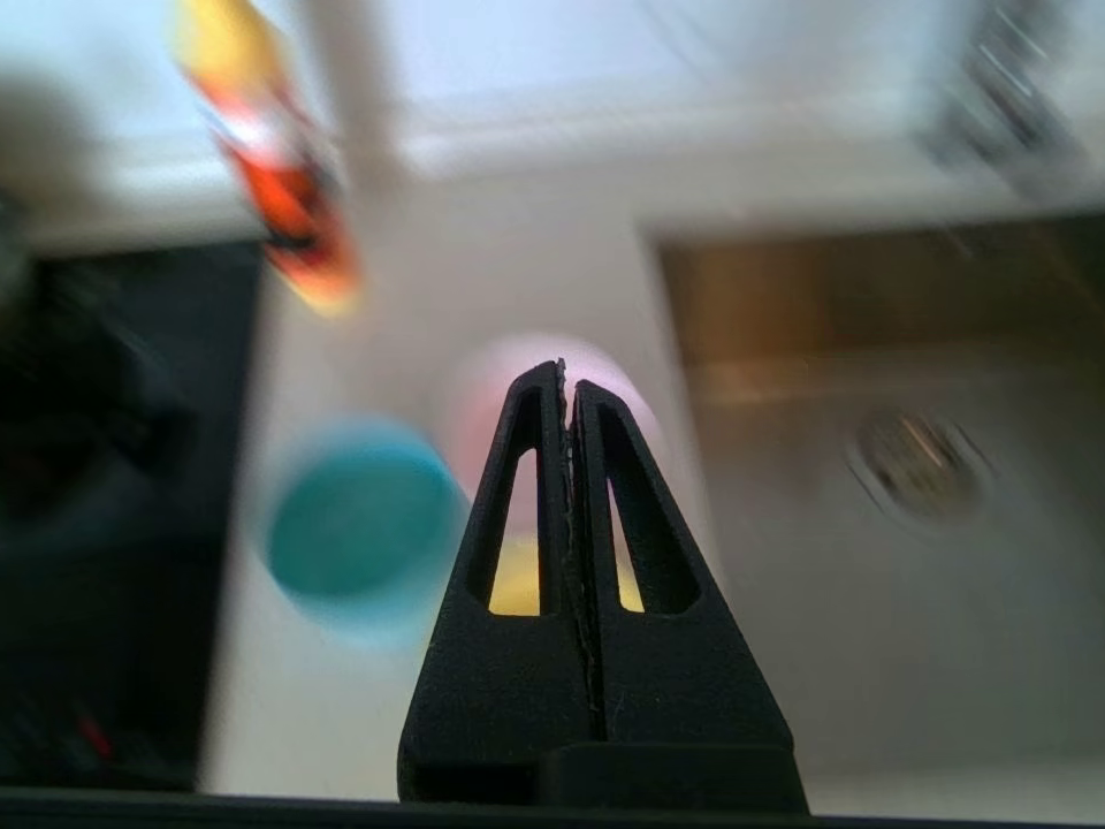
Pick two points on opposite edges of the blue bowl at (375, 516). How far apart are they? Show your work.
True size ≈ 11.6 cm
Edges: (319, 625), (418, 435)
Size in pixels = √((418 - 319)² + (625 - 435)²) = 214 px
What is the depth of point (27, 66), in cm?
56.1
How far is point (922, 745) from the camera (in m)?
0.55
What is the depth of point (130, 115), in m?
0.60
